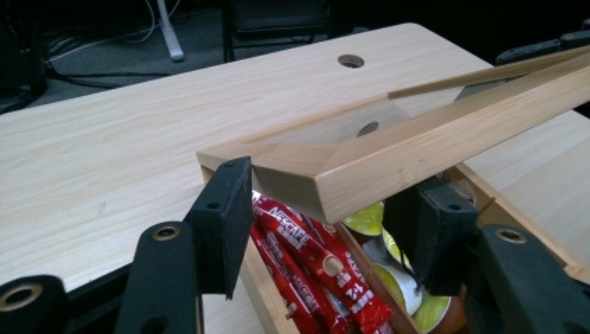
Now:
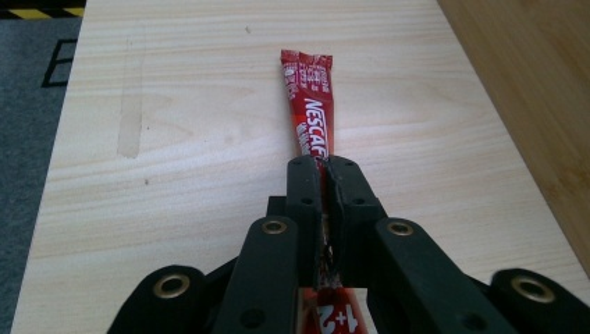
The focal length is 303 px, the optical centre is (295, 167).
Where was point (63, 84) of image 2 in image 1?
out of view
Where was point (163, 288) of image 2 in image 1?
on the gripper
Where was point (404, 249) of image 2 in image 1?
on the gripper
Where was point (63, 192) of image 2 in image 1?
out of view
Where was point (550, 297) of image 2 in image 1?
on the gripper
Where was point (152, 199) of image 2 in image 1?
out of view
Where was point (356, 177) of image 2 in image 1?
on the gripper
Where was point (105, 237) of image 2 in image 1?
out of view
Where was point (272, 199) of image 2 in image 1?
on the gripper
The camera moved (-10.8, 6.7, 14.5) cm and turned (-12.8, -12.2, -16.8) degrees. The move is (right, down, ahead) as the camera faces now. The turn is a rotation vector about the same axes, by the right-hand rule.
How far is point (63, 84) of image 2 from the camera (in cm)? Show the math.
Match in image 1: out of view, so can't triangulate
Depth by eye ≈ 85.8 cm
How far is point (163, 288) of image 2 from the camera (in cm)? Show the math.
Match in image 1: it moves with the camera, so can't triangulate
Depth by eye ≈ 5.7 cm
